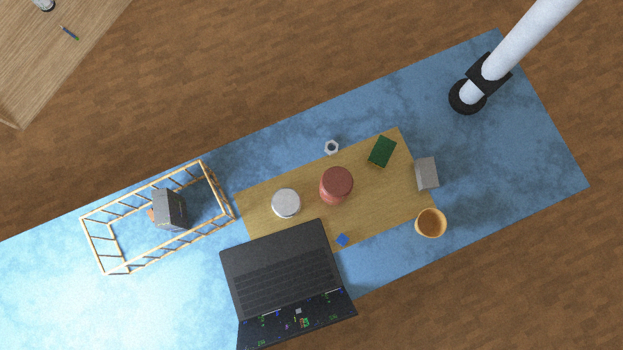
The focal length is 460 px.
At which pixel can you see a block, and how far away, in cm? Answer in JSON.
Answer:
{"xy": [426, 173], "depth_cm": 129.2}

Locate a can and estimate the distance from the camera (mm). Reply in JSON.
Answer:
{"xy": [286, 203], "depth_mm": 1283}

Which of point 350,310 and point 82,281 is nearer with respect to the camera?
point 350,310

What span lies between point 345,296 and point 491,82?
26.27 inches

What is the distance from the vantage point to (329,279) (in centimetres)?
126.5

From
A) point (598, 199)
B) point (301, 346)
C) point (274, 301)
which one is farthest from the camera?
point (598, 199)

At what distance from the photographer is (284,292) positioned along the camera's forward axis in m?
1.257

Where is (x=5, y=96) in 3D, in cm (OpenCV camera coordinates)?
(-134.6, -34.5, 202.2)

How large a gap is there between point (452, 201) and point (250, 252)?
0.596 meters

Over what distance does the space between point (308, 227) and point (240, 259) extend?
0.685 feet

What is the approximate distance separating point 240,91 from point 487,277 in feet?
4.345

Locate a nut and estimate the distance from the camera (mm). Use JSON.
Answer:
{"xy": [334, 144], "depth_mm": 1338}

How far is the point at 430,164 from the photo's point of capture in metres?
1.298

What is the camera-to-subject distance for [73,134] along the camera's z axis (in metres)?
2.004

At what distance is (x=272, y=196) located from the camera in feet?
4.232

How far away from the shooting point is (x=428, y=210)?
125.7cm

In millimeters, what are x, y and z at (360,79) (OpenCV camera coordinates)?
(221, -431, 2069)

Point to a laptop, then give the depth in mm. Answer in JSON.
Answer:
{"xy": [285, 286], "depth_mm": 1260}

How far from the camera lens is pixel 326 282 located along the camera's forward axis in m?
1.264

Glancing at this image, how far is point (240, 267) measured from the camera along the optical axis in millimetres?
1270

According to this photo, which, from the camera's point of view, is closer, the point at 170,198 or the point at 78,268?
the point at 170,198
